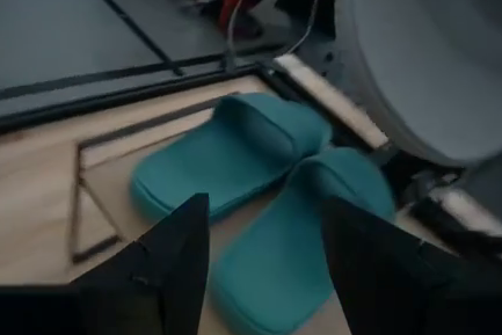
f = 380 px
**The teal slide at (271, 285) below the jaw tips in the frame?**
yes

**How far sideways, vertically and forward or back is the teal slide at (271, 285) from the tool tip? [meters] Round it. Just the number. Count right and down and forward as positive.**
0.02, 0.14, 0.14

